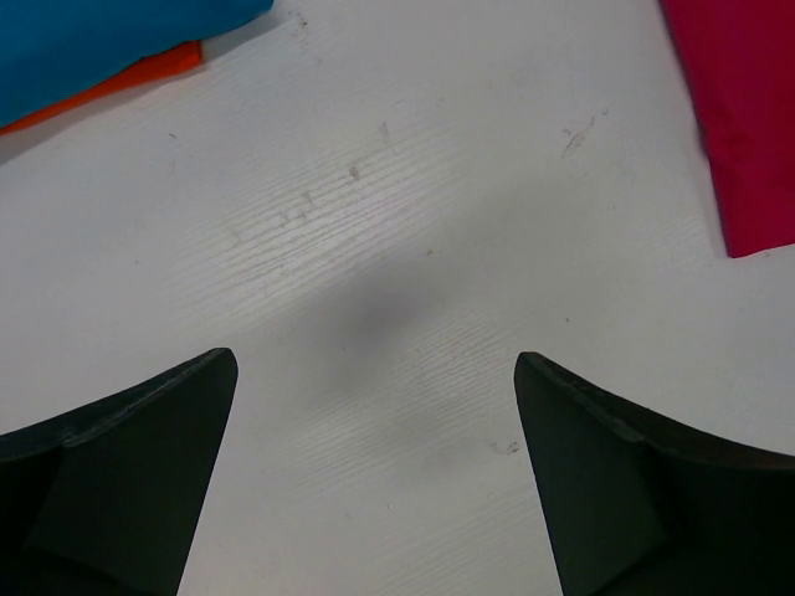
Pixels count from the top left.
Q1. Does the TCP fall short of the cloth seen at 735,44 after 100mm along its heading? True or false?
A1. True.

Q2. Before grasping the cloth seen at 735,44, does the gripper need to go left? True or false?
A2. False.

